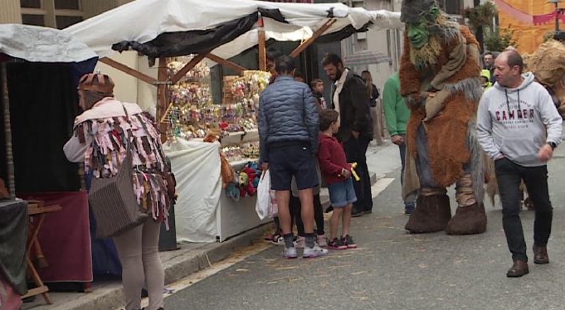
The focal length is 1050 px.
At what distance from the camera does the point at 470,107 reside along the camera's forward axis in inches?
443

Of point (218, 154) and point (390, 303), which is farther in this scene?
point (218, 154)

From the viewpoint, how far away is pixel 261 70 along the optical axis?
13.2m

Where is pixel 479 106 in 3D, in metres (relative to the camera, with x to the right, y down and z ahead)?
(1.68, -0.41, 8.94)

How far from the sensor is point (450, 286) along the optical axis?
828cm

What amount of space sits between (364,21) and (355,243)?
12.9ft

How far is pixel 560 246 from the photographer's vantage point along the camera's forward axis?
392 inches

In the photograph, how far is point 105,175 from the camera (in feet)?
23.4

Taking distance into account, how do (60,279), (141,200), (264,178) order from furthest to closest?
(264,178) > (60,279) > (141,200)

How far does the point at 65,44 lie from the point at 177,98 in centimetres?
442

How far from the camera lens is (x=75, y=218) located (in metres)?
8.59

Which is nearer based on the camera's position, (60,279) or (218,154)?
(60,279)

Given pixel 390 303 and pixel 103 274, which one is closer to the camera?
pixel 390 303

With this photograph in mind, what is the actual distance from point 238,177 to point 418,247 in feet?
7.20

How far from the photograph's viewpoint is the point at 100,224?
7068 millimetres

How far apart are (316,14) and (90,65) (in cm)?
466

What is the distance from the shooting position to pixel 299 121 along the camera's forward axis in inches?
394

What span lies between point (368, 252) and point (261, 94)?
1881mm

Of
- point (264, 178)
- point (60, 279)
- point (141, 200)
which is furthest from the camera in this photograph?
point (264, 178)

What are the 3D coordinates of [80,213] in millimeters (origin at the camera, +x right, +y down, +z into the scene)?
(-1665, 481, 8597)

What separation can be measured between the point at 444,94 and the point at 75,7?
7.17 meters

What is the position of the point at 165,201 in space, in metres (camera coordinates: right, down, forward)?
(-0.82, 0.33, 7.32)

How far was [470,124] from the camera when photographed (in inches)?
443
